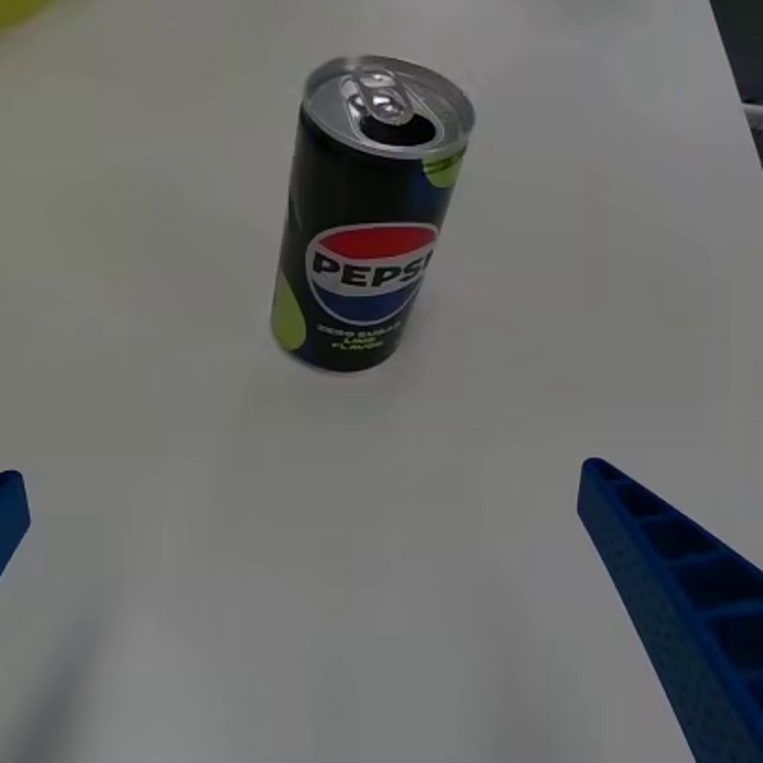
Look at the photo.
camera range to the can = 21.9 cm.
the can width across = 4.9 cm.
longest extent of the can = 11.3 cm.
